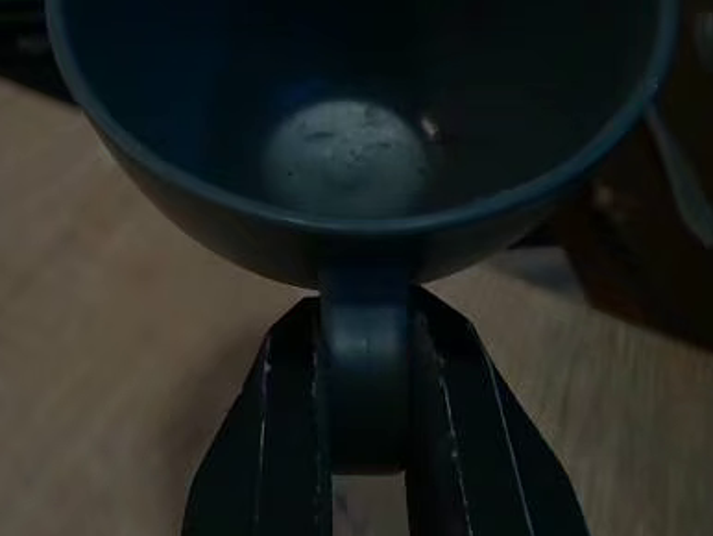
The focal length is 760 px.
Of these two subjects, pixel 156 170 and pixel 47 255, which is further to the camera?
pixel 47 255

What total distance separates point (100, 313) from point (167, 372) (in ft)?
0.103

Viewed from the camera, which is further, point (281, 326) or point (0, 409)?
point (0, 409)

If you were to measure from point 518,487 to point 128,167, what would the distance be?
0.189 feet

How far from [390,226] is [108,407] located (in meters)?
0.161

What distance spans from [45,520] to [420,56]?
0.152m

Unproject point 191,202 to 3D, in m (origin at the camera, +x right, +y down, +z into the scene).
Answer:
(-0.020, -0.008, 0.089)

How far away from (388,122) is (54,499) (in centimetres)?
13.4

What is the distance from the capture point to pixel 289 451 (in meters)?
0.077

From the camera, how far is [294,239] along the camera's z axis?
89mm

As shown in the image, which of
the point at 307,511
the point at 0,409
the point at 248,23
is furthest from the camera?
the point at 0,409

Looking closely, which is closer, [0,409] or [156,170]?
[156,170]

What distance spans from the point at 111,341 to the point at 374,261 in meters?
0.162

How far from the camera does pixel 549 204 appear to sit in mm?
90

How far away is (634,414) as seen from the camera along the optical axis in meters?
0.234

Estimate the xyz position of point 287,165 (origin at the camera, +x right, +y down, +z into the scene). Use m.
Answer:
(-0.015, -0.023, 0.162)

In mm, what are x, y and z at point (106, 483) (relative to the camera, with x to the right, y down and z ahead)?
(-69, 59, 205)

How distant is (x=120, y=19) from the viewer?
4.74 inches

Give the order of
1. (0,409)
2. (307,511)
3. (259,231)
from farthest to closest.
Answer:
(0,409) > (259,231) > (307,511)

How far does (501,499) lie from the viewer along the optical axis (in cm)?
7.1

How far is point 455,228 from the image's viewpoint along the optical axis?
0.086m

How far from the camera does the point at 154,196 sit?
0.322 ft

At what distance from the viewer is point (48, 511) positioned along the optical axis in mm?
199
